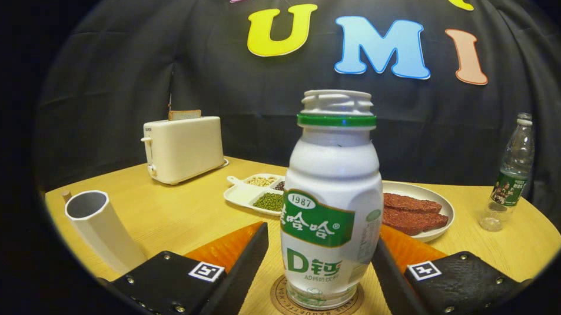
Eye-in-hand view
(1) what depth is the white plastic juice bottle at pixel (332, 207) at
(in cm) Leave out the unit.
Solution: 7.5
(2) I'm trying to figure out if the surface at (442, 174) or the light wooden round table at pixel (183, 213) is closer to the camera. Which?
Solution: light wooden round table at pixel (183, 213)
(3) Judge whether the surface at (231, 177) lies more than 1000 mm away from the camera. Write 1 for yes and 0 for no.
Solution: 0
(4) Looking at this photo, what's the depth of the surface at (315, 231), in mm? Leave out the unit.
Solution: 80
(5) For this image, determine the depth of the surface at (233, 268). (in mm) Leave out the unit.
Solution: 84
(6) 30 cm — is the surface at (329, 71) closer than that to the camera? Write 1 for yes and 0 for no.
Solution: 0
